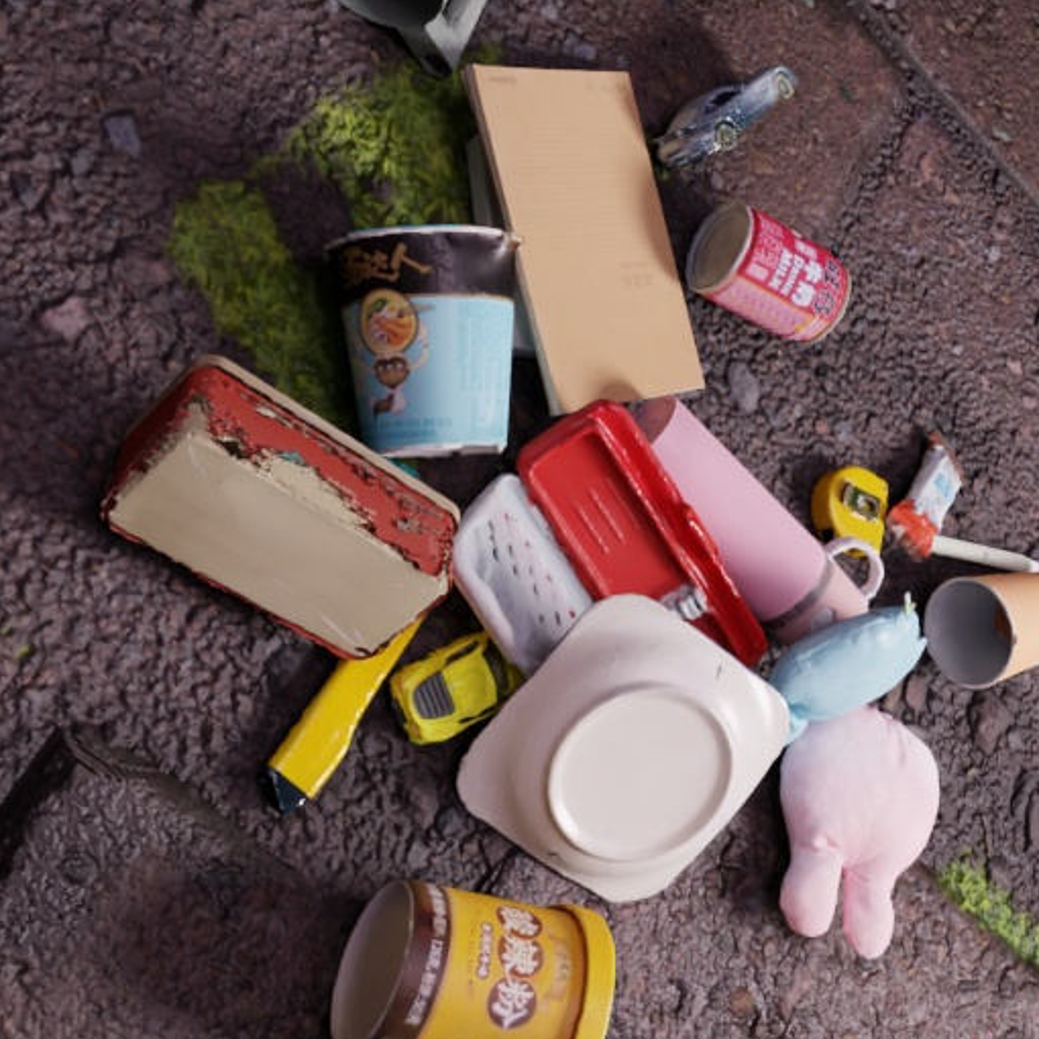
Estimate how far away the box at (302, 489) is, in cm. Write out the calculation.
Opposite edges: (135, 424), (430, 609)
Real size across the view ~ 17.8 cm
Size in the image = sqrt((430 - 135)**2 + (609 - 424)**2) = 348 px
Focal length ~ 1870 px
Depth = focal length * real size / size in the image = 1870 * 17.8 / 348 = 95.6 cm
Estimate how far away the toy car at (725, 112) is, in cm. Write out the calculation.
Opposite edges: (654, 148), (797, 86)
Real size across the view ~ 10.3 cm
Size in the image = sqrt((797 - 654)**2 + (148 - 86)**2) = 156 px
Depth = focal length * real size / size in the image = 1870 * 10.3 / 156 = 123.5 cm
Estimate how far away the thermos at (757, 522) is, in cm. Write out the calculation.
Opposite edges: (667, 397), (813, 633)
Real size across the view ~ 17.5 cm
Size in the image = sqrt((813 - 667)**2 + (633 - 397)**2) = 278 px
Depth = focal length * real size / size in the image = 1870 * 17.5 / 278 = 117.7 cm
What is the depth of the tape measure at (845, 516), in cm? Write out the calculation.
Opposite edges: (868, 469), (868, 548)
Real size across the view ~ 5.4 cm
Size in the image = 548 - 469 = 79 px
Depth = focal length * real size / size in the image = 1870 * 5.4 / 79 = 127.8 cm
